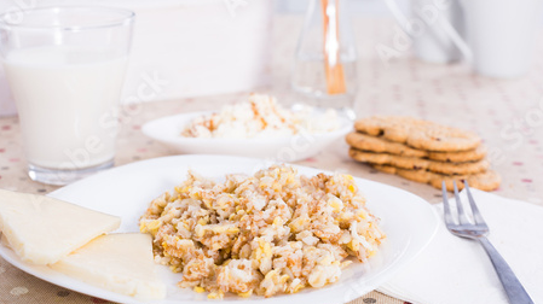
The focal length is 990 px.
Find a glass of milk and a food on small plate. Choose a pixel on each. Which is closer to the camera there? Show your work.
Glass of milk: pixel (65, 85), depth: about 65.4 cm
Food on small plate: pixel (263, 231), depth: about 51.2 cm
Compare the depths: 51.2 < 65.4
Closer to the camera: food on small plate
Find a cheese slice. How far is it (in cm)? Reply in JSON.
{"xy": [42, 223], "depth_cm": 50.1}
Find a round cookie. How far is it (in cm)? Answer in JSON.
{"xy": [419, 163], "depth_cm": 69.5}
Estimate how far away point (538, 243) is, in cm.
57.6
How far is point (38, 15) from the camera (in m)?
0.695
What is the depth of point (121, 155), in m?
0.759
